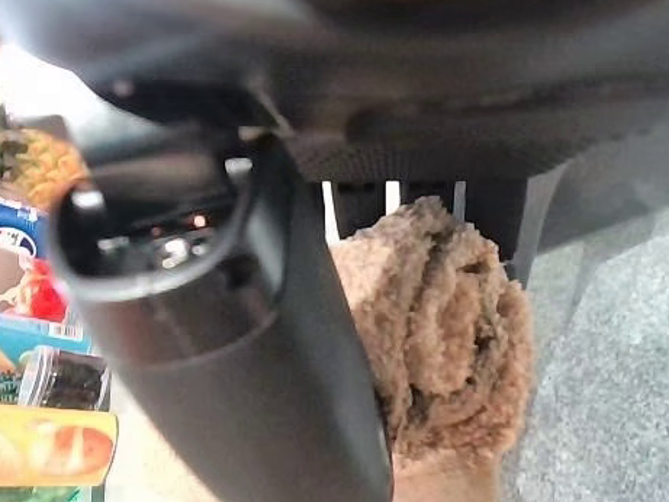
Camera-to-spot at (360, 389) range? Reply in plain English.
Looking through the camera, the spot at (360, 389) is about 7 cm away.
Distance of the spot at (124, 478) from the lens? Reply in plain English.
The range from the camera to the spot at (124, 478) is 38 cm.
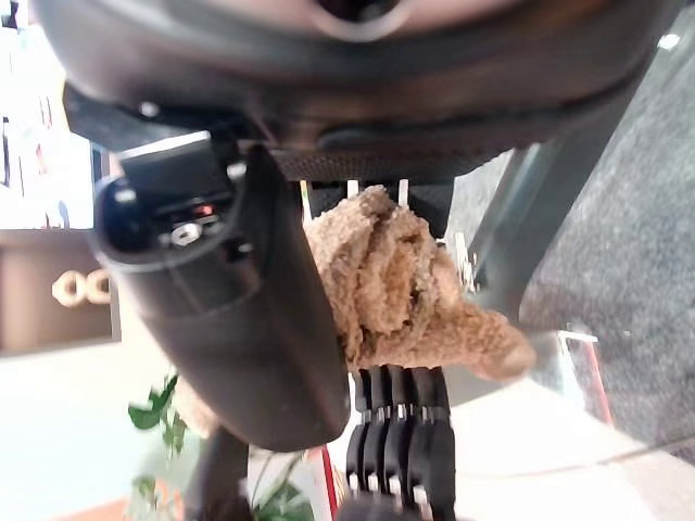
Camera-to-spot at (543, 115) range? Reply in plain English.
Looking through the camera, the spot at (543, 115) is about 5 cm away.
Distance of the spot at (308, 128) from the lens? Reply in plain English.
The range from the camera to the spot at (308, 128) is 6 cm.
